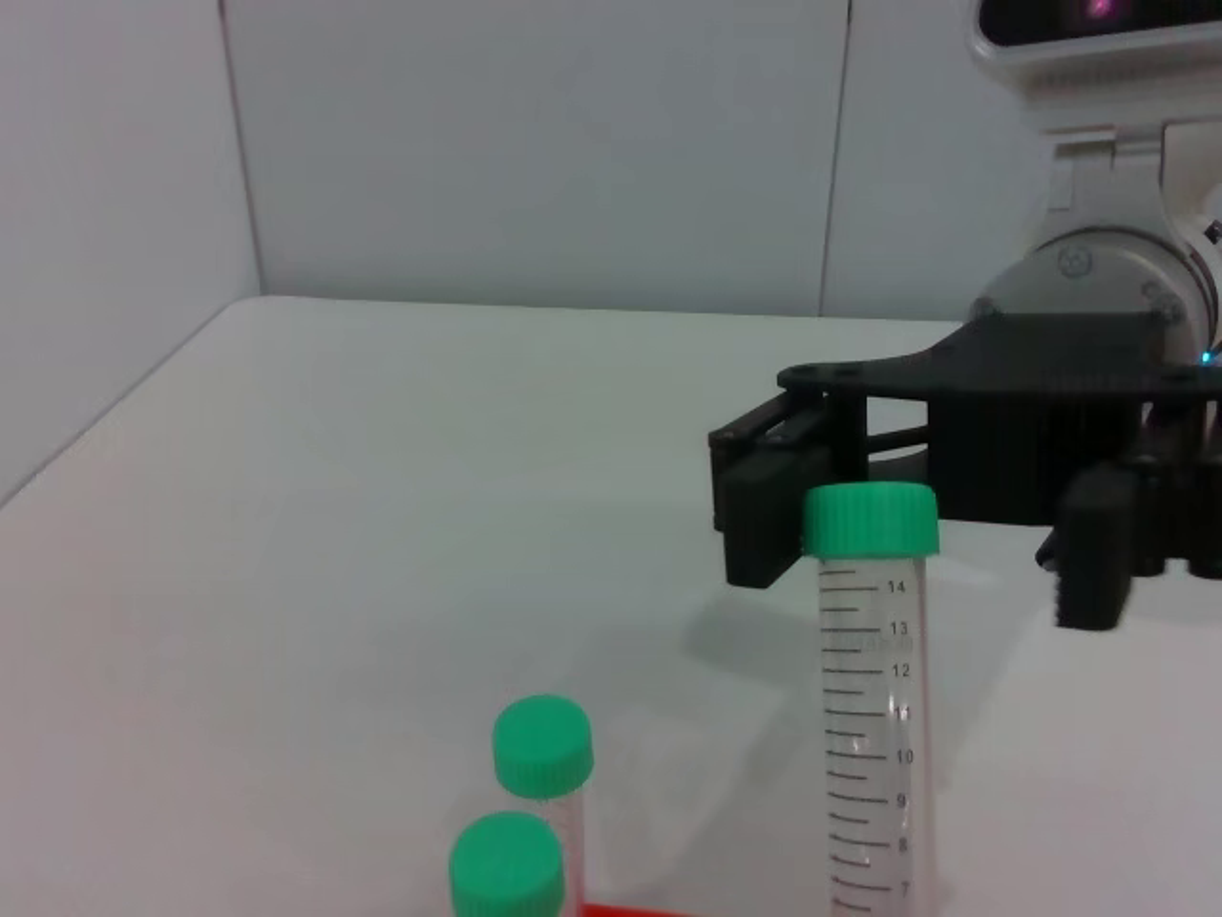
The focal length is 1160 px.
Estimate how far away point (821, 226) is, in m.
0.721
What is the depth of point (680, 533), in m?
0.525
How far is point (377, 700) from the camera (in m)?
0.424
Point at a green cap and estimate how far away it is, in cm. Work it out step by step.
Location: (541, 734)
Edges: (543, 696), (543, 799)
Size in pixels = 799 - 696 = 103 px
Actual size ≈ 2.2 cm
Depth = focal length · actual size / size in pixels = 1160 · 2.2 / 103 = 24.8 cm
